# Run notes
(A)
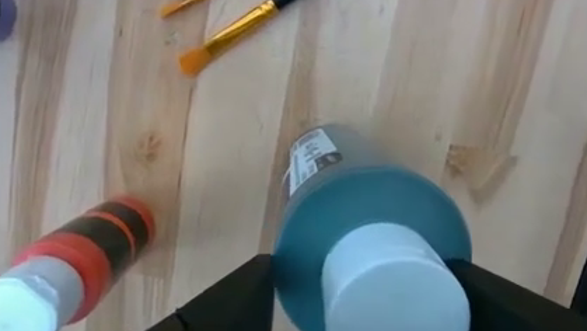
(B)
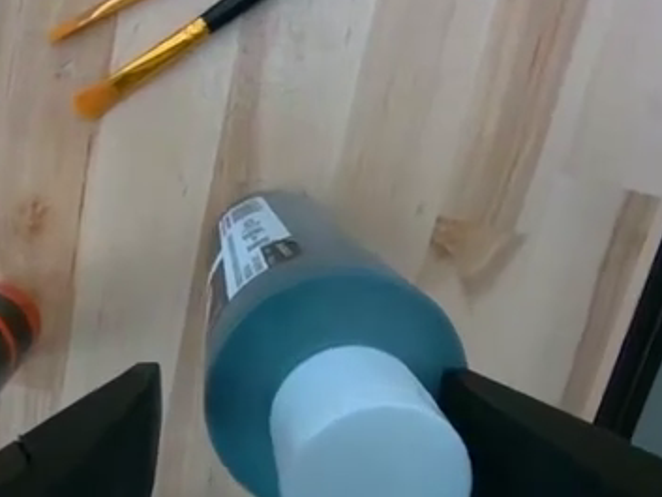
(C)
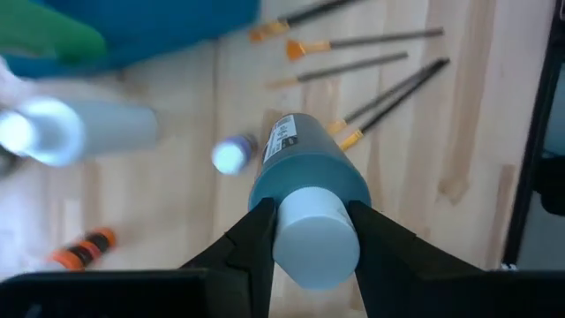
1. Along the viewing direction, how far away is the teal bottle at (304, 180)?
105 millimetres
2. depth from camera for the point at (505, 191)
348 millimetres
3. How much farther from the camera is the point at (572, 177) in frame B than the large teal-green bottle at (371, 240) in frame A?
168 millimetres
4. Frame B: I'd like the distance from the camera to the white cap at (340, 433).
78 millimetres
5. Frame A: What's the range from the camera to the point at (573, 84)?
233 millimetres
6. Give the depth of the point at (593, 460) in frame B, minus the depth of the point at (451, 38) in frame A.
-155 millimetres
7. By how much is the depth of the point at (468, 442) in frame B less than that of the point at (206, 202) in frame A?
143 millimetres
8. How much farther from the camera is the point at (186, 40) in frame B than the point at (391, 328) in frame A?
132 millimetres
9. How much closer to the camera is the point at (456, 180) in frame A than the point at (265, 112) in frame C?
97 millimetres
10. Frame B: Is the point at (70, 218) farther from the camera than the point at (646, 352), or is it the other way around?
The point at (646, 352)
